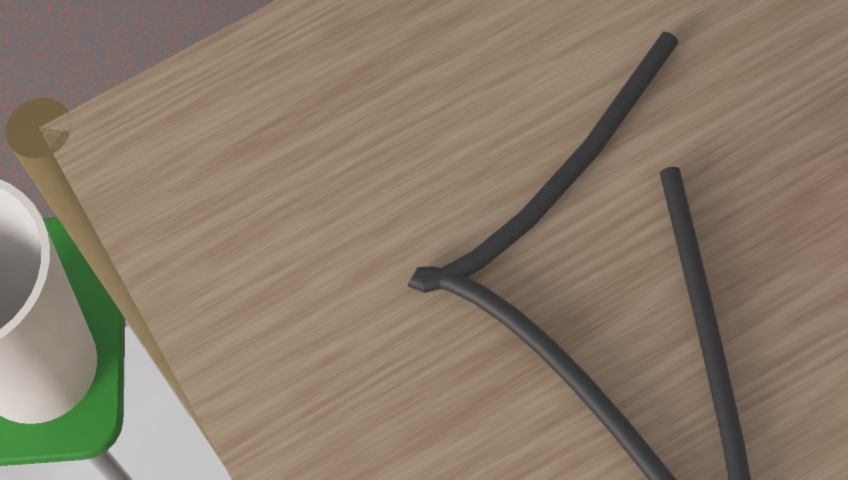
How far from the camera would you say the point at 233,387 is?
498mm

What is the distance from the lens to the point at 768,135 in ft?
1.684

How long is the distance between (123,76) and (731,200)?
1556mm

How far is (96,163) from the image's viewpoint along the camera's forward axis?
529mm

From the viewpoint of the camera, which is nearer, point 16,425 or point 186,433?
point 16,425

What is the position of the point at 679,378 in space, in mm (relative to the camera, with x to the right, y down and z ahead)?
(68, 37, 488)

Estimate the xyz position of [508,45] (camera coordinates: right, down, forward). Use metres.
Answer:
(0.024, -0.056, 0.532)

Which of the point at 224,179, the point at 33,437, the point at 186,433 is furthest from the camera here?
the point at 186,433

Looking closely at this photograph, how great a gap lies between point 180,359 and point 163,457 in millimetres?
488

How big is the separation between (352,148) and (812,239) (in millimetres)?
131

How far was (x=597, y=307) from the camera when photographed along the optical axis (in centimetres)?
49.8

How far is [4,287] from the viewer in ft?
2.418

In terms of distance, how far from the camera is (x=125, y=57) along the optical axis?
2.007 meters

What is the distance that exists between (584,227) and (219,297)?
0.103 metres

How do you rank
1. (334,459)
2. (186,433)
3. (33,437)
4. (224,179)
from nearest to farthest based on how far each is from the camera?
1. (334,459)
2. (224,179)
3. (33,437)
4. (186,433)

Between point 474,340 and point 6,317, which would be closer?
point 474,340

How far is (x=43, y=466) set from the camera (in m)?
0.982

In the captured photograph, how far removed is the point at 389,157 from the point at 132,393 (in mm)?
507

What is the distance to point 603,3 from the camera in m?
0.535

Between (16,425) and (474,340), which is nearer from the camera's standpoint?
(474,340)

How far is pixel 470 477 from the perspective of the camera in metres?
0.482

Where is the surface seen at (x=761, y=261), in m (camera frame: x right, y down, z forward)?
(0.091, 0.006, 0.499)

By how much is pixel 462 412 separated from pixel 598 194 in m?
0.073
